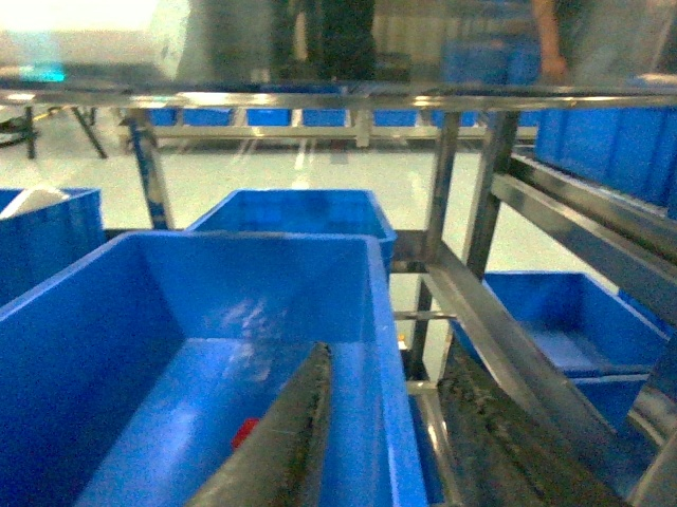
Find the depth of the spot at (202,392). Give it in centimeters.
53.7 centimeters

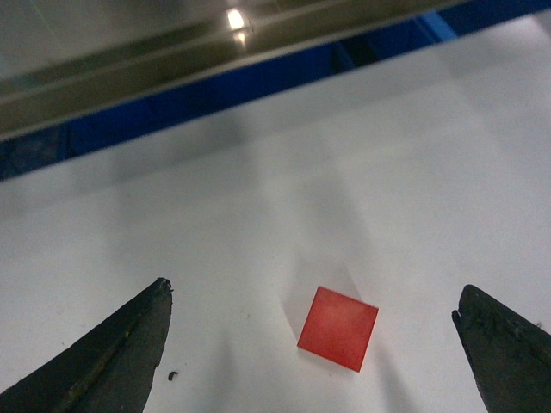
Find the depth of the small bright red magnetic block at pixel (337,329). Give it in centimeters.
18.4 centimeters

